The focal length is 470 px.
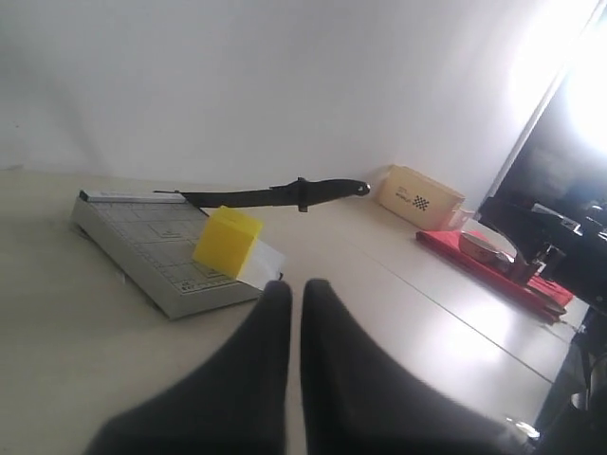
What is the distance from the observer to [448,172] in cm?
198.5

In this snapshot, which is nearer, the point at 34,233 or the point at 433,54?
the point at 34,233

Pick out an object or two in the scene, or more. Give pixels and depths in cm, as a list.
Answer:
- pale box (422,198): 141.5 cm
- table (398,275): 90.4 cm

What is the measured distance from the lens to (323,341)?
8.4cm

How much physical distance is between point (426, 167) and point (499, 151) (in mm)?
740

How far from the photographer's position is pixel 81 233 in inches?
22.98

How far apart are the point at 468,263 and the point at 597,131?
4.039 ft

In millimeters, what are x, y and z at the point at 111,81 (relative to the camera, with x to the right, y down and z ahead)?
(-282, -188, 701)

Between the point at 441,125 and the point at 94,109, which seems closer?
the point at 94,109

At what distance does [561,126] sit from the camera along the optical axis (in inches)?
79.50

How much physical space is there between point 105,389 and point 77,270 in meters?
0.176

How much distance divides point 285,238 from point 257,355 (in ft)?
2.540

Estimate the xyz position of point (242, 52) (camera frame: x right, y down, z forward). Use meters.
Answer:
(-0.106, -0.279, 0.847)

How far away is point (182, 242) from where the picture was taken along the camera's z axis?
0.603 meters

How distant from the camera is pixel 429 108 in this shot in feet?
4.928

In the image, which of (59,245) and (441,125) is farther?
(441,125)

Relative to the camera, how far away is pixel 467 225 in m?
1.578

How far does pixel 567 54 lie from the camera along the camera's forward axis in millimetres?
1938
